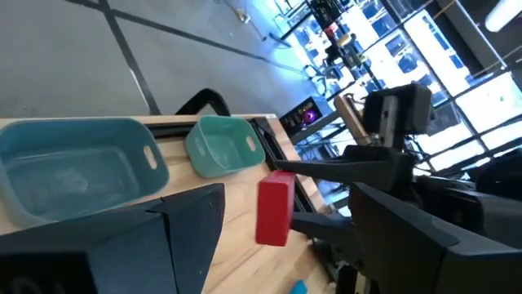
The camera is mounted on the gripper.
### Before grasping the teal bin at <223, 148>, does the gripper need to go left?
yes

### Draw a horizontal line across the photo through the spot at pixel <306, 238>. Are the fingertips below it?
No.

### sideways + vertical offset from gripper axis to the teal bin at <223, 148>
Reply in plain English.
It's 94 millimeters left and 129 millimeters down.

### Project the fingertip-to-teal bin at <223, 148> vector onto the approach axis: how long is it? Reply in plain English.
Approximately 420 millimeters.

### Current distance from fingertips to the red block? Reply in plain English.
Around 16 millimeters to the red block.

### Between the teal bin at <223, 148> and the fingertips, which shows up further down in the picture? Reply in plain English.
The fingertips are further down in the picture.

